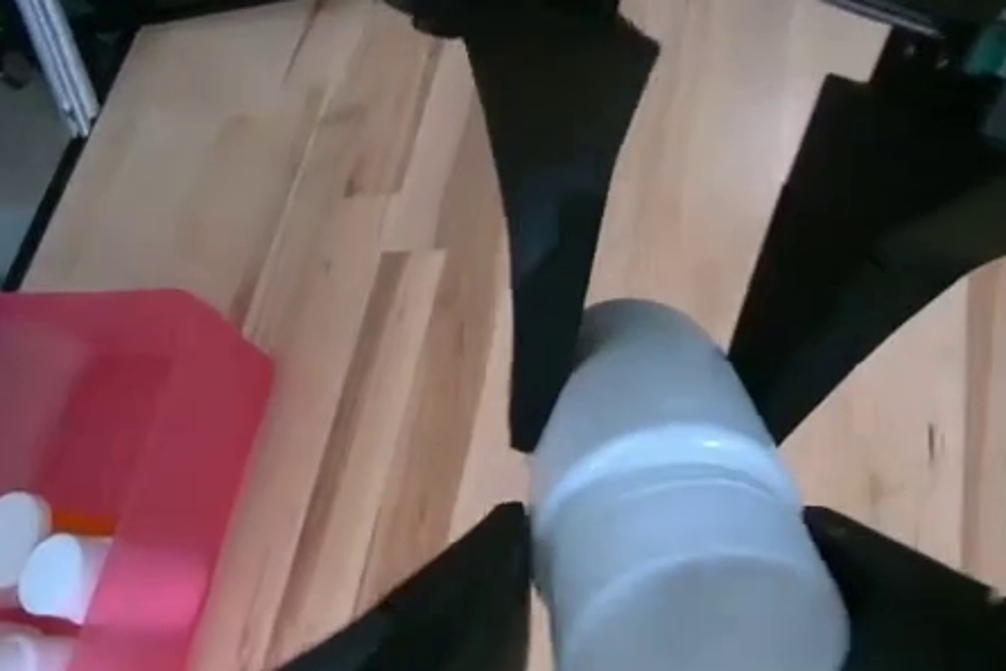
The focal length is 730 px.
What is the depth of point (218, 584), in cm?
38.4
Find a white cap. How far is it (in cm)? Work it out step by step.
Pixel: (59, 574)
Endpoints: (46, 615), (74, 537)
Apparent size = sqrt((74 - 46)^2 + (615 - 537)^2) = 83 px
Real size: about 3.5 cm
Distance = focal length * real size / apparent size = 730 * 3.5 / 83 = 30.8 cm
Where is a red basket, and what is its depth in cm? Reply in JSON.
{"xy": [93, 398], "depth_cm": 46.4}
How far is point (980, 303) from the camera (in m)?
0.311
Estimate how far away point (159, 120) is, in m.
0.551
